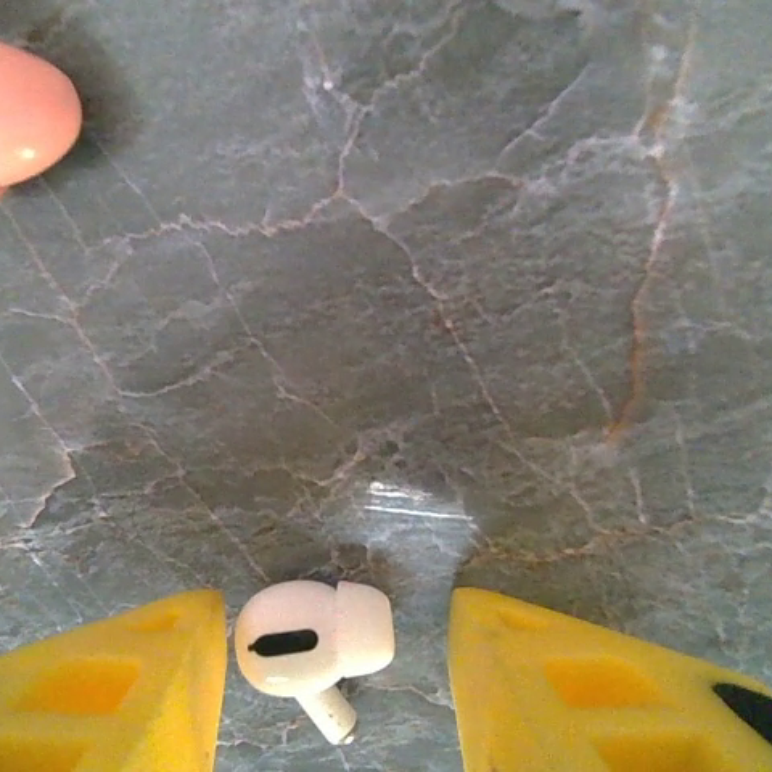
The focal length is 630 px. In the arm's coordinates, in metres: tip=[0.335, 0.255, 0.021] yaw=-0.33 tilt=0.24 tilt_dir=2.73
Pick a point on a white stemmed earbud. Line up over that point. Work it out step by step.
White stemmed earbud: at (307, 636)
Where the gripper would land: (337, 617)
Offset right in the image ≈ -0.002 m
Offset up in the image ≈ 0.005 m, ignoring height (the point only appears below the landing spot because of the viewpoint)
Image right, in the arm's axes = (cos(yaw), sin(yaw)) = (cos(-0.33), sin(-0.33)) = (0.946, -0.324)
Image up, in the arm's axes = (-sin(yaw), cos(yaw)) = (0.324, 0.946)
Move = offset right * image right + offset up * image up = -0.002 * (0.946, -0.324) + 0.005 * (0.324, 0.946) = (0.000, 0.005) m
New position = tip + move = (0.335, 0.255) + (0.000, 0.005) = (0.335, 0.260) m
Distance to move = sqrt(0.000^2 + 0.005^2) = 0.005 m
Lined up to begin with (within 0.02 m)? 0.005 < 0.02, so yes
